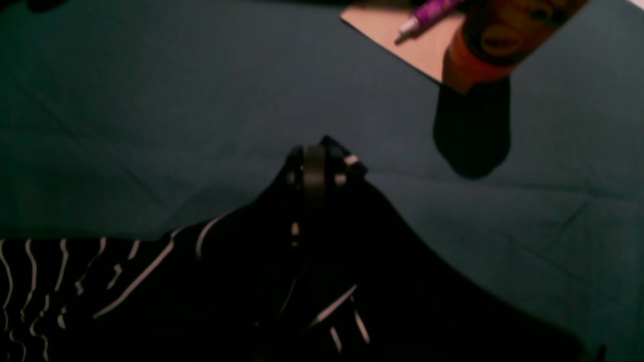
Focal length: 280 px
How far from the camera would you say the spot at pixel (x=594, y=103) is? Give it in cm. 25.5 centimetres
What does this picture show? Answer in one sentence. A dark gripper reaches over a cloth-covered surface with black-and-white striped material below it, and a pen, a flat tan item and a rounded container near the top edge.
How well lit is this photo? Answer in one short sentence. The photo is dimly lit, with very dark areas in the lower part.
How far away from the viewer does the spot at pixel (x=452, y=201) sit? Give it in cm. 23.0 centimetres
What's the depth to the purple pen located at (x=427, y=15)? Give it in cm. 26.1 centimetres
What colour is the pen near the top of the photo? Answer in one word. Purple
